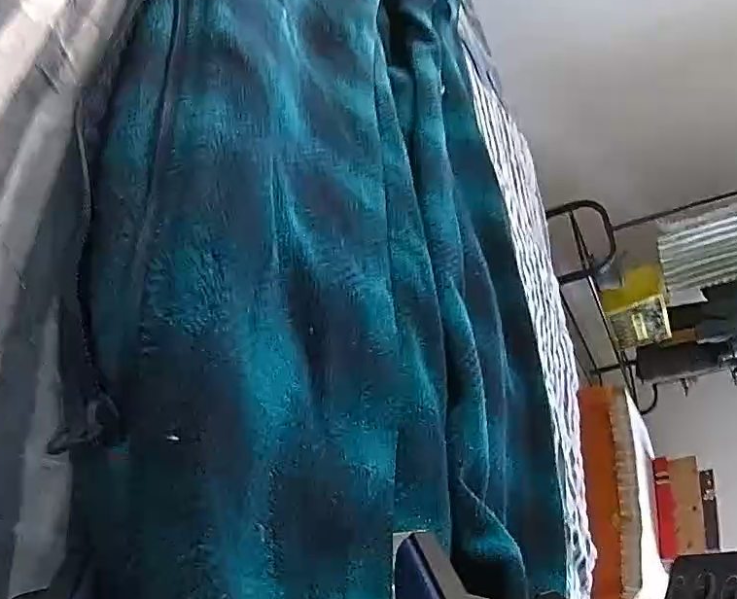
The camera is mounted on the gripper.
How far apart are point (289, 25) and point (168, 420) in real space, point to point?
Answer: 18.3 centimeters
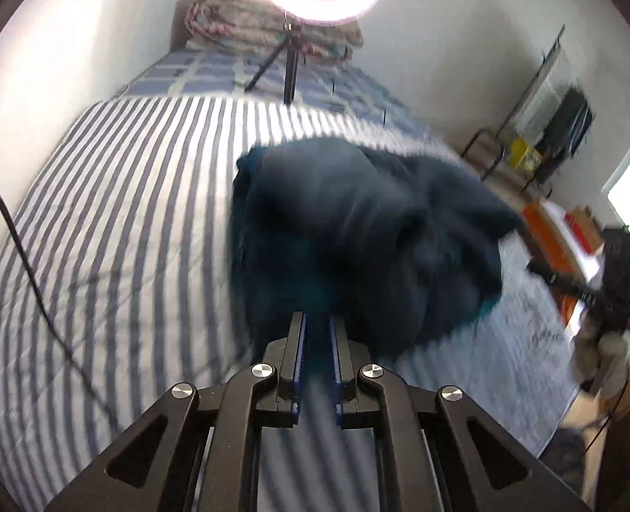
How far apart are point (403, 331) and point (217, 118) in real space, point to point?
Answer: 42.8 centimeters
